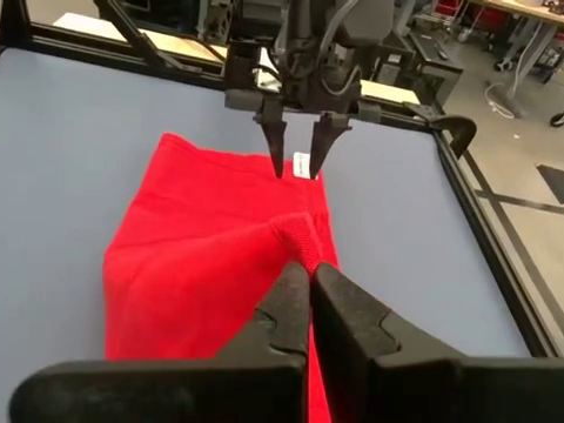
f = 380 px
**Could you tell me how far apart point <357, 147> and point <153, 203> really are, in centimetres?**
They're about 34.5cm apart.

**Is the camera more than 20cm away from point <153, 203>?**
Yep.

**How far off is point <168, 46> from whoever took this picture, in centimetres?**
Point <168, 46> sits about 70.1cm away.

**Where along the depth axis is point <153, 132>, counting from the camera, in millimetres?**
About 531mm.

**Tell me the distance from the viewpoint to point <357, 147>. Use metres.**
Around 0.629m.

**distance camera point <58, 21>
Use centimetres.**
Around 67.3cm.

